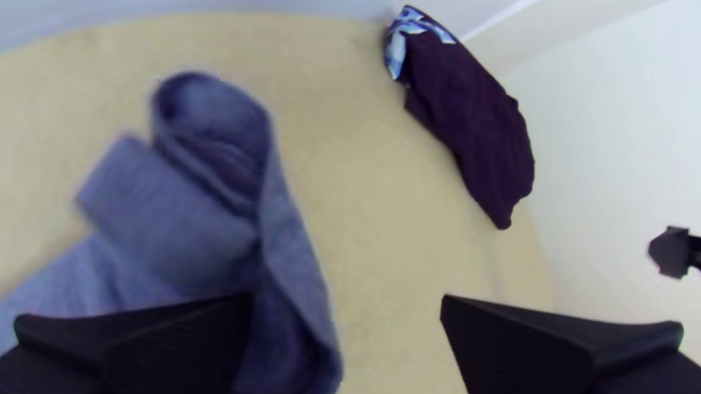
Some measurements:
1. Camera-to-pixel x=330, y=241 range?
around 0.263 meters
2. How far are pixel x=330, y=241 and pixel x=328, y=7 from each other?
around 0.386 meters
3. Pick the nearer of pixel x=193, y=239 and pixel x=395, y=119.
pixel x=193, y=239
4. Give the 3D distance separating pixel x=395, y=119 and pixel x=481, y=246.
around 0.203 meters
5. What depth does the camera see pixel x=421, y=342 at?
around 0.294 meters
